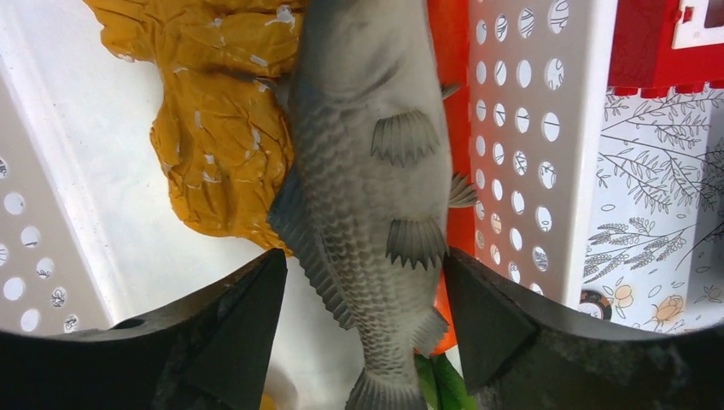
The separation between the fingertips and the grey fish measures 1.8 in.
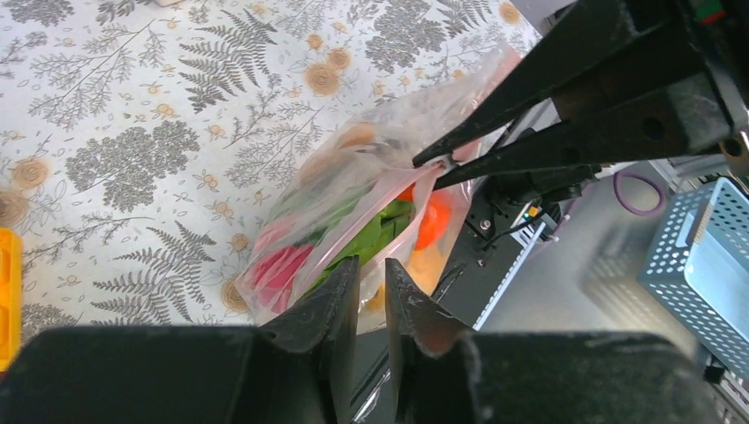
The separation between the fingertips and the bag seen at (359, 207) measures 1.1 in.
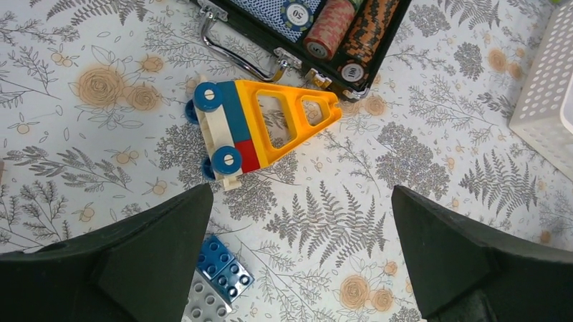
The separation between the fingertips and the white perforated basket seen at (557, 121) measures 17.2 in.
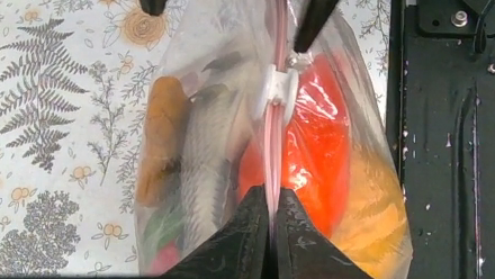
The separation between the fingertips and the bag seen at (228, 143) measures 1.5 in.
